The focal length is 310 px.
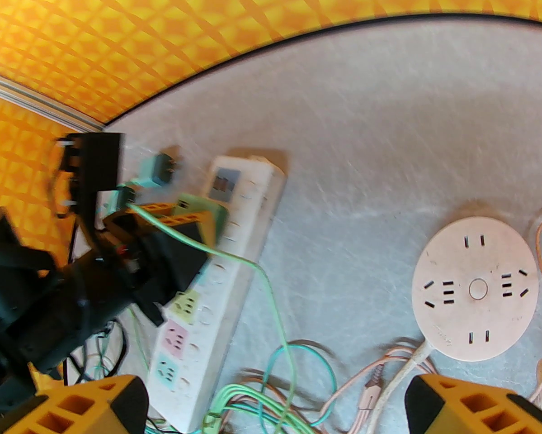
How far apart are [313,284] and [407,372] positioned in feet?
0.365

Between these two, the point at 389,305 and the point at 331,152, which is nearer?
the point at 389,305

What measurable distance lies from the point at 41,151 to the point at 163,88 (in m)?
0.330

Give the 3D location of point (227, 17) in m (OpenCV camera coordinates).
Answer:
(-0.058, -0.275, 0.342)

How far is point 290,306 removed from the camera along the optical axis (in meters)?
0.263

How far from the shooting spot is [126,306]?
0.683 feet

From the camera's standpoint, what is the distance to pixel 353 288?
0.238m

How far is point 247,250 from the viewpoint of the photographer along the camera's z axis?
271mm

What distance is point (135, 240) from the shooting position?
0.207 m

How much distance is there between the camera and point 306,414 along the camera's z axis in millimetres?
224

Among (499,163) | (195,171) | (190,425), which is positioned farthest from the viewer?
(195,171)

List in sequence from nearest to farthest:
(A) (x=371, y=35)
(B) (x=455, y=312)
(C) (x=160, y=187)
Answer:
(B) (x=455, y=312) → (A) (x=371, y=35) → (C) (x=160, y=187)

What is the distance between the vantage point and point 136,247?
0.205 metres

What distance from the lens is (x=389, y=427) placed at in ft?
0.608

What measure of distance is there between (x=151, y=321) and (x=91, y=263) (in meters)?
0.064

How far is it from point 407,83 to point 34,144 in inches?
27.98

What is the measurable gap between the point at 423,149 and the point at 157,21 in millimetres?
388

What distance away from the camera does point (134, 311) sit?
380mm

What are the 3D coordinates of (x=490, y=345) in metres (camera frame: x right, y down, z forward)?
(0.146, 0.082, 0.145)

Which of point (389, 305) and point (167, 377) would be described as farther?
point (167, 377)

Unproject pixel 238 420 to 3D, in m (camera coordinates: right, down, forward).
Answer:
(-0.033, 0.205, 0.256)

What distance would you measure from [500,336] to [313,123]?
25.9 centimetres

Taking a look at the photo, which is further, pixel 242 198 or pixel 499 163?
pixel 242 198
